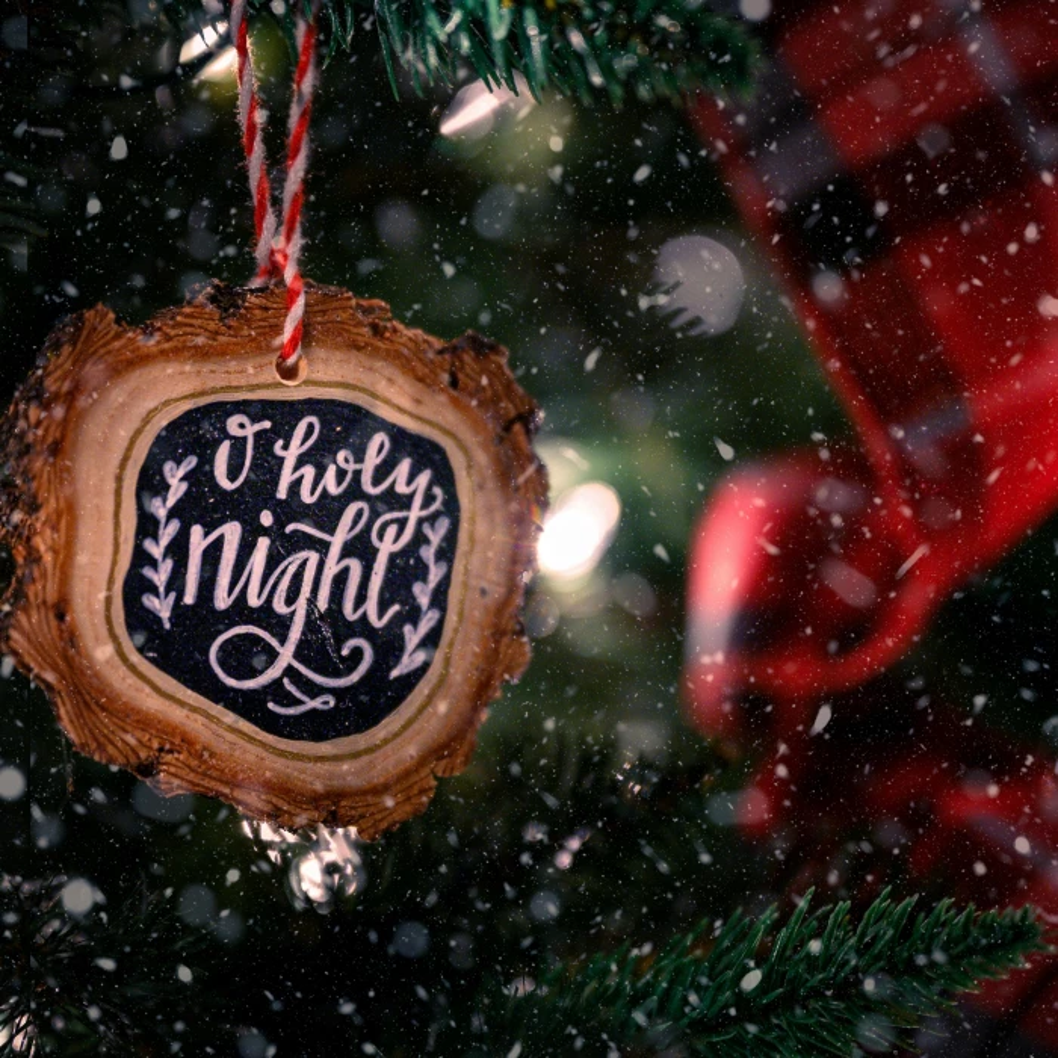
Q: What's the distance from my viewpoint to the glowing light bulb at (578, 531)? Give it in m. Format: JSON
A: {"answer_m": 0.238}
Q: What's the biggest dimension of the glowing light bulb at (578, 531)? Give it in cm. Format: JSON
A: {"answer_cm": 1.8}
